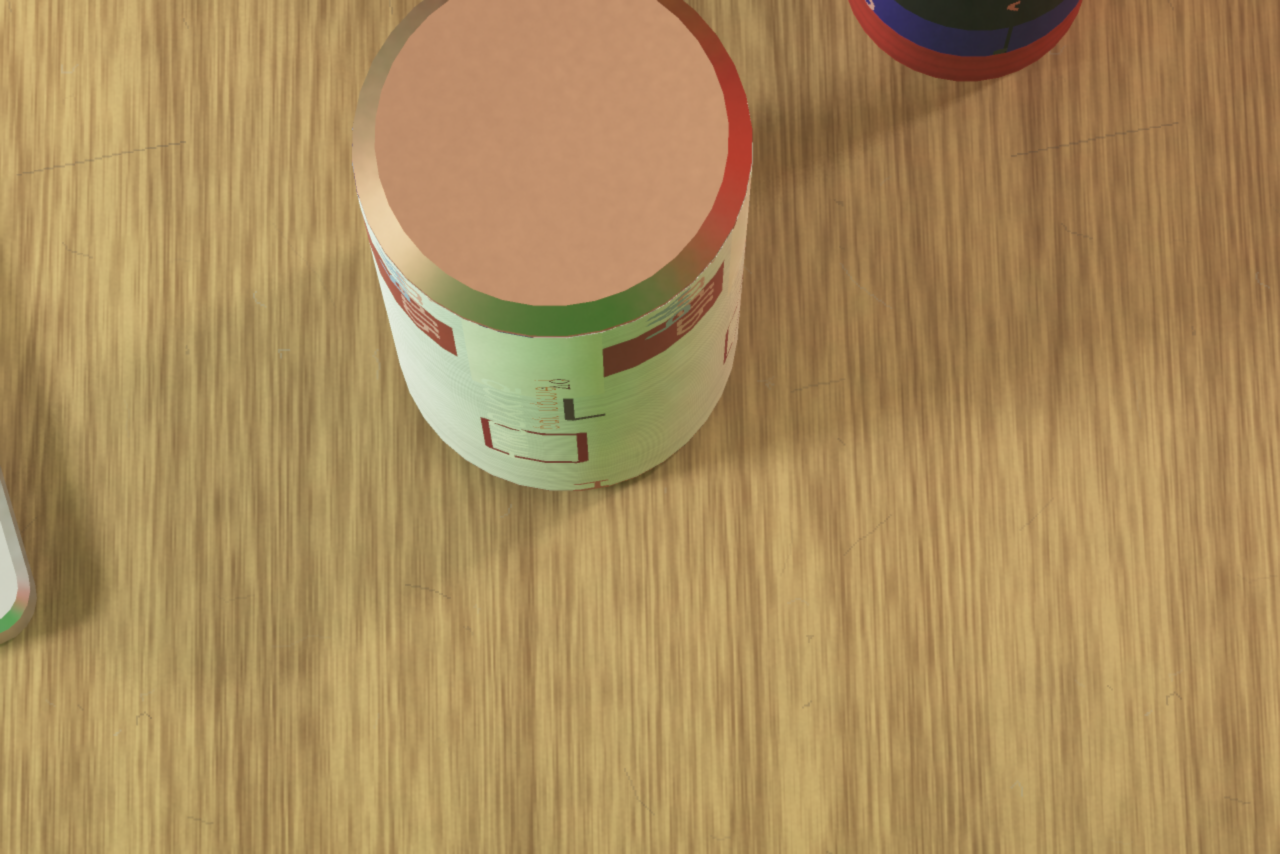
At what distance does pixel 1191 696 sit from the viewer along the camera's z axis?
2.368 ft

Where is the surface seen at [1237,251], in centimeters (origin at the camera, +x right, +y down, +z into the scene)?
(11.7, -3.4, 74.3)

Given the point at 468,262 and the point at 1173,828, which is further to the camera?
the point at 1173,828

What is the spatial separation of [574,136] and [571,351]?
3.5 cm

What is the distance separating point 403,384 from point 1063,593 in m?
0.134

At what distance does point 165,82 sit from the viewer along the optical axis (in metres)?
0.751

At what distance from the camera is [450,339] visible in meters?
0.638

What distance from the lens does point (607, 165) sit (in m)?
0.619

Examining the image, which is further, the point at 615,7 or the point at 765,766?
the point at 765,766

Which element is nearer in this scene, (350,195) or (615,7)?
(615,7)

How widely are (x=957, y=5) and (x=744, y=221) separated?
0.094m

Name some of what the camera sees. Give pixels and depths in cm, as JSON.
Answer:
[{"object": "can", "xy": [558, 227], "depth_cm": 61.7}]

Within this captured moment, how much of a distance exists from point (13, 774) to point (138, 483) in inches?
2.39

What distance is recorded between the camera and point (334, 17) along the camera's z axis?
2.476ft

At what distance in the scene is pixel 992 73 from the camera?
0.748m

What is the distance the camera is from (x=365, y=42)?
0.753 meters

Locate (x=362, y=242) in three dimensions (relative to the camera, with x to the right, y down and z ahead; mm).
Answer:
(-54, -36, 744)

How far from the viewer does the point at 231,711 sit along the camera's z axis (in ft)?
2.367
